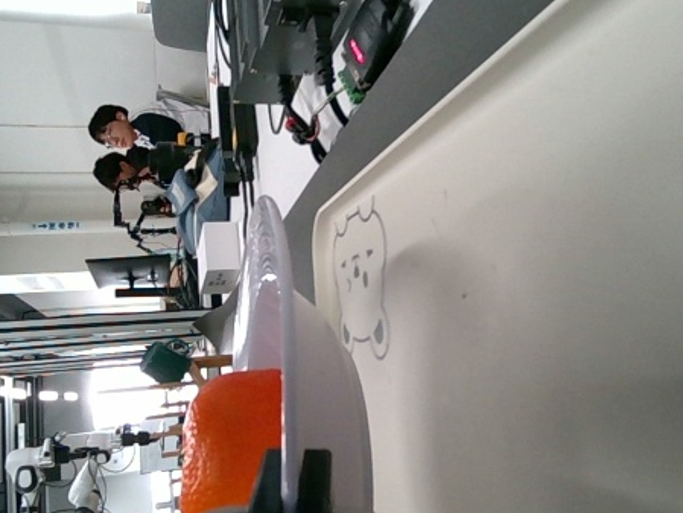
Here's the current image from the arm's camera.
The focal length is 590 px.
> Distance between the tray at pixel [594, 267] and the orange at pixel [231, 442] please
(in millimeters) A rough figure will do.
124
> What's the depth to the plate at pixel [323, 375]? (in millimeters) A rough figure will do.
172
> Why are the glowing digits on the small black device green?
They're actually red or pink.
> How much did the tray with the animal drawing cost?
The photo doesn't show what the tray cost, so I can't tell.
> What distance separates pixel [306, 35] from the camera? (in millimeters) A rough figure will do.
440
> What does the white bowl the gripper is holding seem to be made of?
It seems to be made of smooth, shiny plastic.
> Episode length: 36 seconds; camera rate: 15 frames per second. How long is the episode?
The episode is 36 seconds long.
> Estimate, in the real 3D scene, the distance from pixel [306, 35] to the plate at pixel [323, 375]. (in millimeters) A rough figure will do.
333
